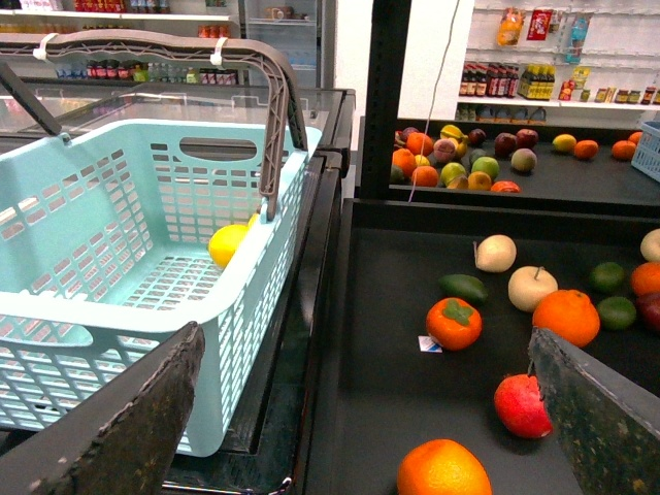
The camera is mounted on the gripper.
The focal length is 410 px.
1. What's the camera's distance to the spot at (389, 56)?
about 33.2 in
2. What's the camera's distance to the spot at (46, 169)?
about 16.2 in
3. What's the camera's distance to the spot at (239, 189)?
about 21.8 in
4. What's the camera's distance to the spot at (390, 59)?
about 33.3 in
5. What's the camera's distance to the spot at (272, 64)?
about 11.9 in
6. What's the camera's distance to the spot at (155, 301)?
about 19.8 in
